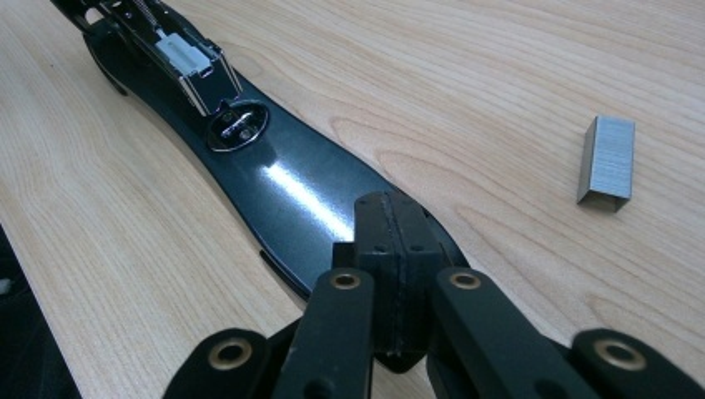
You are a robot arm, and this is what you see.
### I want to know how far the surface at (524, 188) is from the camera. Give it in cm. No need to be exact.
13 centimetres.

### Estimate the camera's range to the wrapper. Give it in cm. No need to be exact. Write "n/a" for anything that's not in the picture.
n/a

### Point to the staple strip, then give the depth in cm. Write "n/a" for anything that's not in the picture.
(607, 157), 12 centimetres

